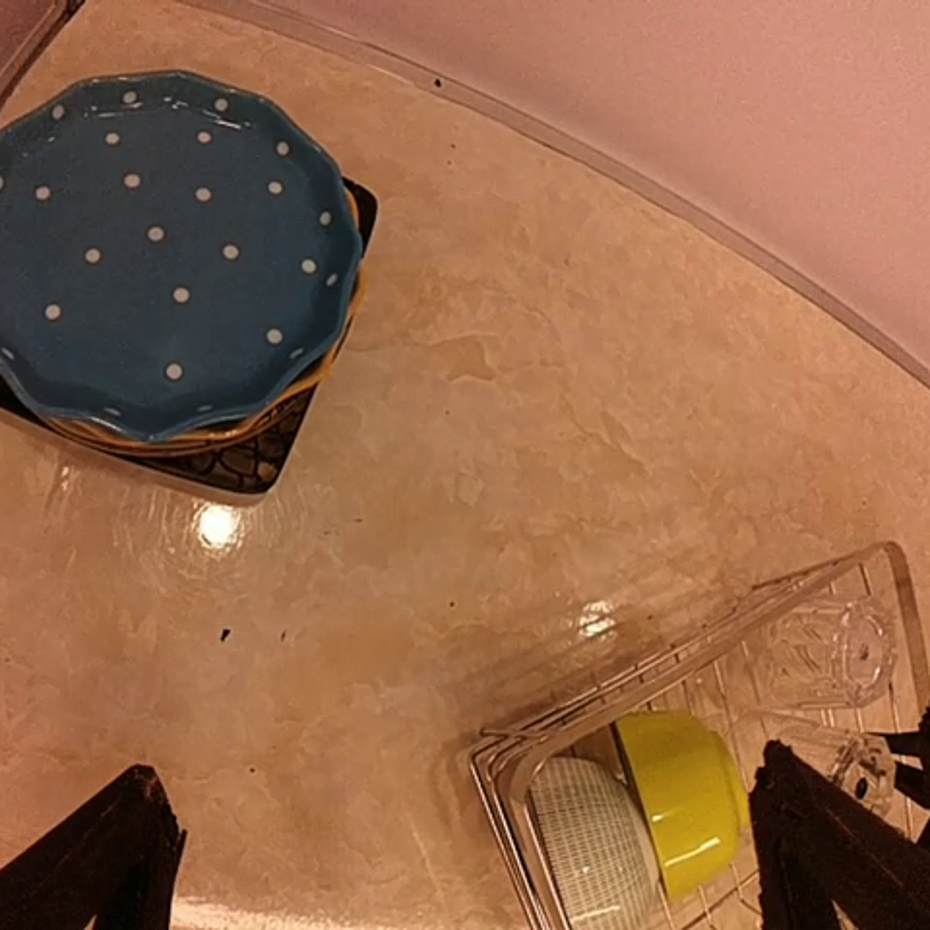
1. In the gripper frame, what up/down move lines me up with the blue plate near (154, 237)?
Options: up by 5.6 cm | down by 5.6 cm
up by 5.6 cm
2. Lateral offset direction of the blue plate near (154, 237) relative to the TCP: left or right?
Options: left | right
left
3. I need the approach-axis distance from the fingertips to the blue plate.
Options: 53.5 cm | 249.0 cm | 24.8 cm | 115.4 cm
24.8 cm
